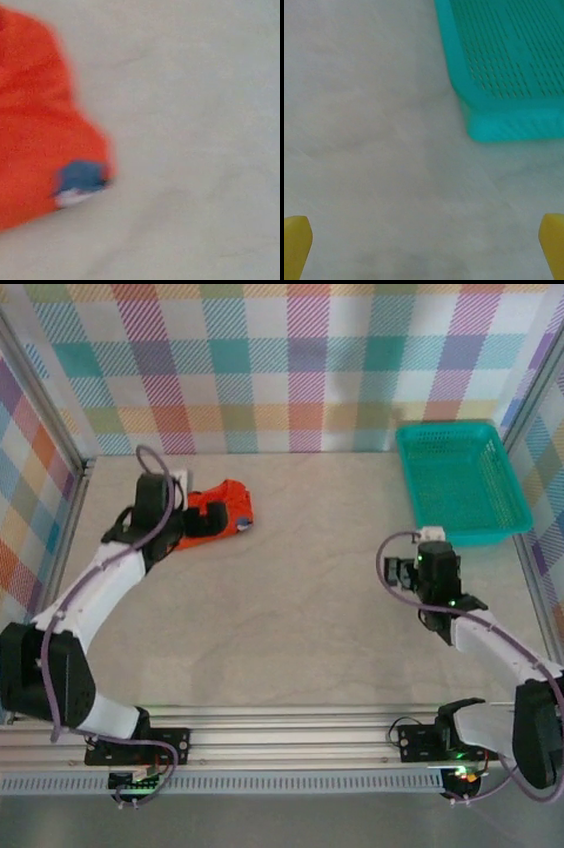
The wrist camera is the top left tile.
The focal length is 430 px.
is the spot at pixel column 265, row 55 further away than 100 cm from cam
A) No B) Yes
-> A) No
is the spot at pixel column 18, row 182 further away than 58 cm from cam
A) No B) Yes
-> A) No
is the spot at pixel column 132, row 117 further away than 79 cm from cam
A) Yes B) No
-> B) No
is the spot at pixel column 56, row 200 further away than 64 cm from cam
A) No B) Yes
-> A) No
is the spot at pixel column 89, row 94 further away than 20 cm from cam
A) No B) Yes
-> B) Yes
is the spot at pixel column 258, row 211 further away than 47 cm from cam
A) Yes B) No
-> B) No
